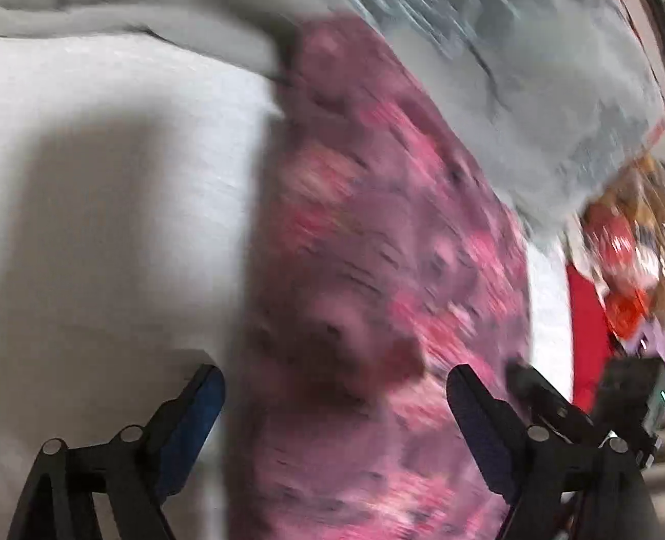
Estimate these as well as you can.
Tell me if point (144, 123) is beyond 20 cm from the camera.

Nope.

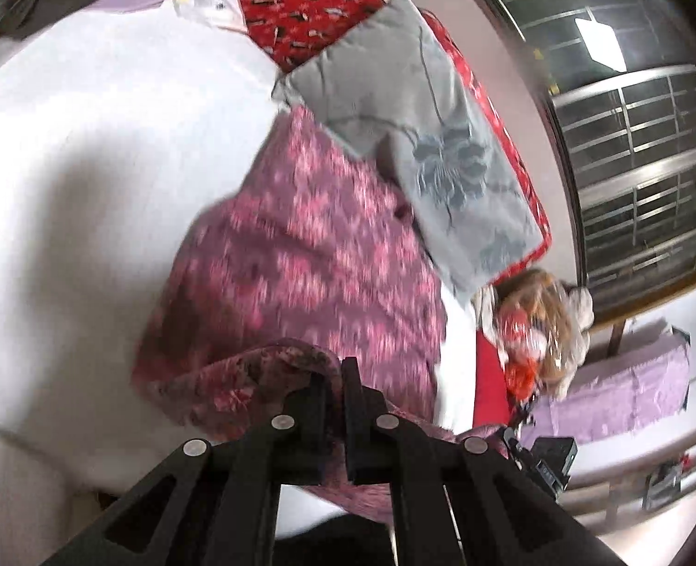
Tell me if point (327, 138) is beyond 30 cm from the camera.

Yep.

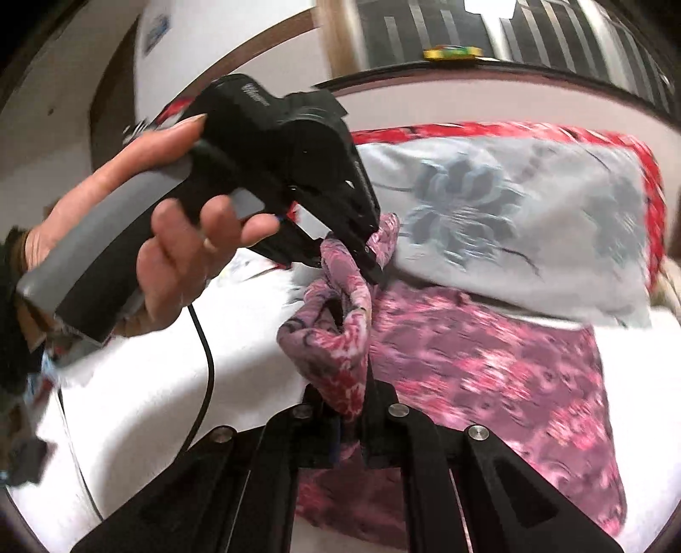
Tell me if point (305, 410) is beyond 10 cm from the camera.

Nope.

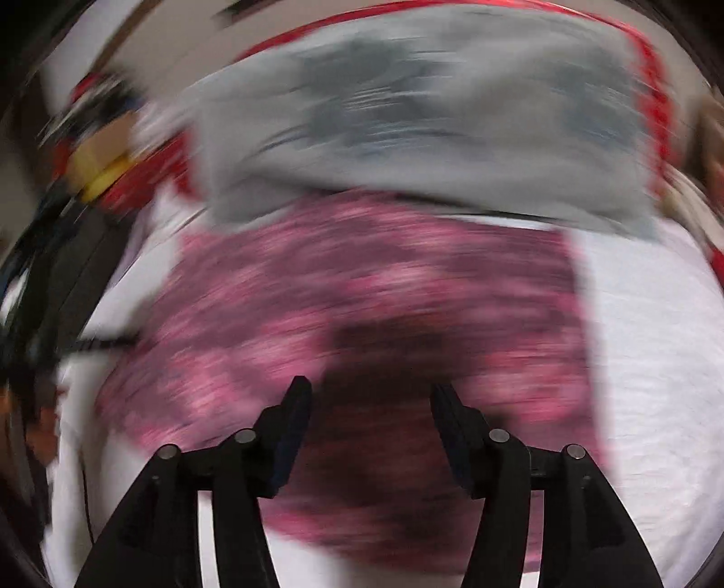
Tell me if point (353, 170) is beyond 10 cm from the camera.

Yep.

